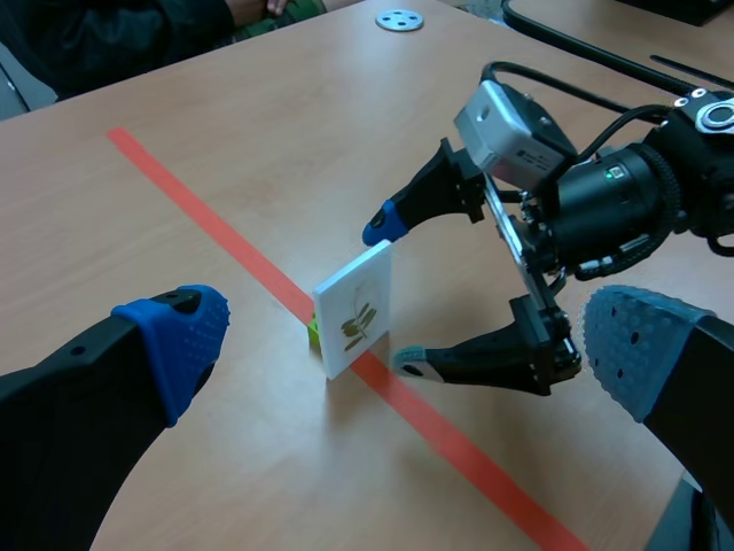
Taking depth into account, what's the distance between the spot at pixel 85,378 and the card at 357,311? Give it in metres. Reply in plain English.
The real-world distance between the spot at pixel 85,378 and the card at 357,311 is approximately 0.215 m.
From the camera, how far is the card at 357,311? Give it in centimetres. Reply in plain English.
The estimated depth of the card at 357,311 from the camera is 28.4 cm.
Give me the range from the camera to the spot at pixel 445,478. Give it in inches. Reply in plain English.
Measured from the camera, the spot at pixel 445,478 is 10.9 in away.
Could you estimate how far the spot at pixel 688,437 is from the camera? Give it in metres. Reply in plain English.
The distance from the camera to the spot at pixel 688,437 is 0.085 m.
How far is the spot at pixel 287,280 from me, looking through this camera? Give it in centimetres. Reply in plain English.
The spot at pixel 287,280 is at a depth of 36.6 cm.
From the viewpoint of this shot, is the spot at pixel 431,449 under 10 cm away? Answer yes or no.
no
